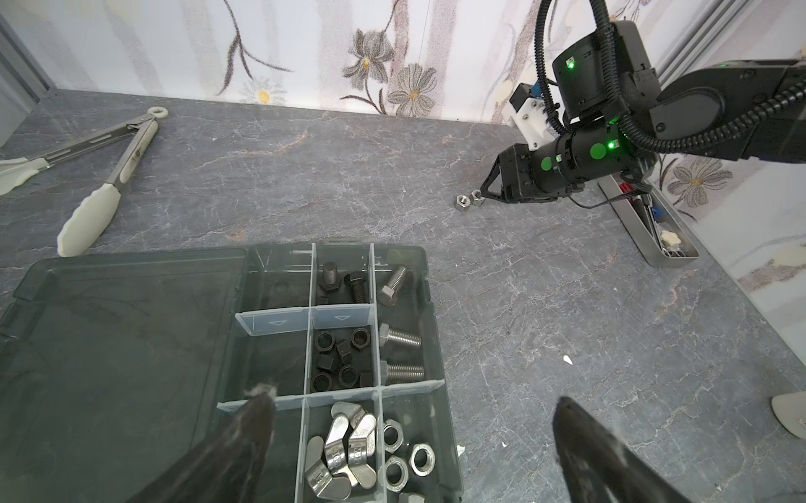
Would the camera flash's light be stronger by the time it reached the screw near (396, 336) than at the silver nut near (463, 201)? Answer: yes
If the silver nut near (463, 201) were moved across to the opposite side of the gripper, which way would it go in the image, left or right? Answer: left
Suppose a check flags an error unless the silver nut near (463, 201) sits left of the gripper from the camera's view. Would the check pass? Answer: no
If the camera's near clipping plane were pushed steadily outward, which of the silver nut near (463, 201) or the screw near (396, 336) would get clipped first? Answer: the screw
